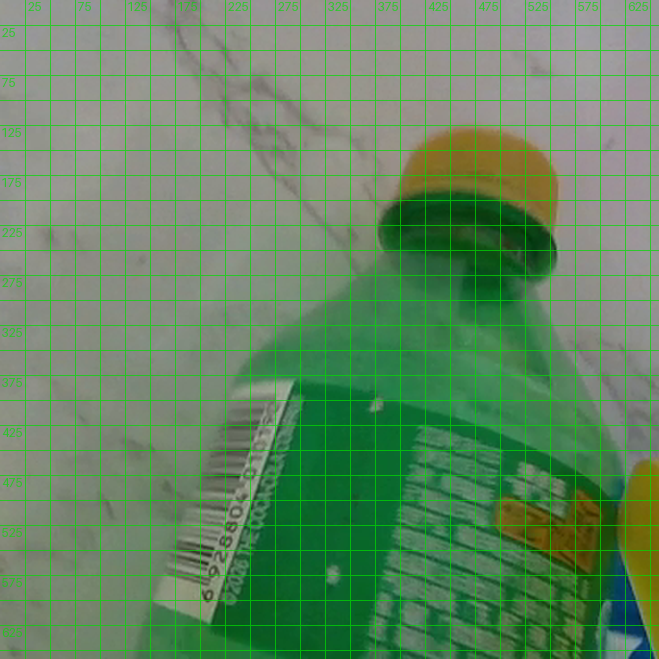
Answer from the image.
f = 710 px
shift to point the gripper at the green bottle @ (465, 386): 2.2 cm to the right and 1.7 cm up
